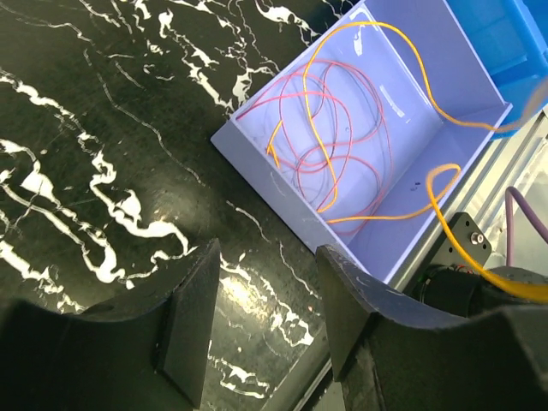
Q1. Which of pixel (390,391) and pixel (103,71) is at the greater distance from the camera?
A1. pixel (103,71)

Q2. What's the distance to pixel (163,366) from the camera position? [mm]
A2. 69 millimeters

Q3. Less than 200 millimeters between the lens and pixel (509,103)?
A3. no

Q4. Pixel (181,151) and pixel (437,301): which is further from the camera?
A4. pixel (437,301)

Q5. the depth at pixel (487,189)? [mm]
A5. 409 millimeters

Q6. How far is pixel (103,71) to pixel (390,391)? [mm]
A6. 275 millimeters

